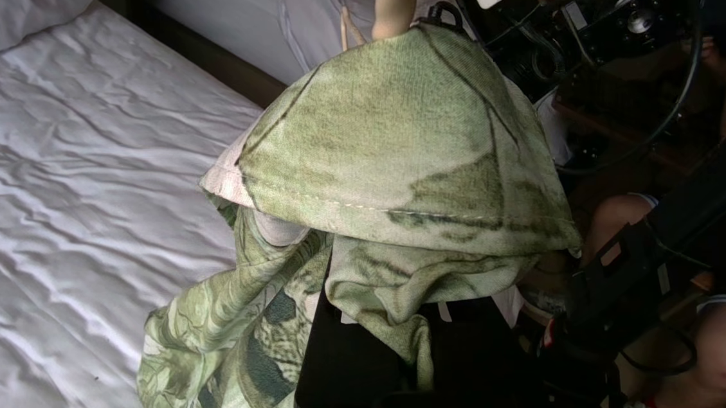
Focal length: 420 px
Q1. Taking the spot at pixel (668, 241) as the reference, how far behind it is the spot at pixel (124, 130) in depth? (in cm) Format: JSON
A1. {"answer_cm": 32.7}

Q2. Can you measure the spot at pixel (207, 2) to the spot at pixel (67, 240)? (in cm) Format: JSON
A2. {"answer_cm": 126.6}

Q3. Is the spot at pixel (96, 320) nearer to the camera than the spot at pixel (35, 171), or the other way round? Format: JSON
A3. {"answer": "spot at pixel (96, 320)"}

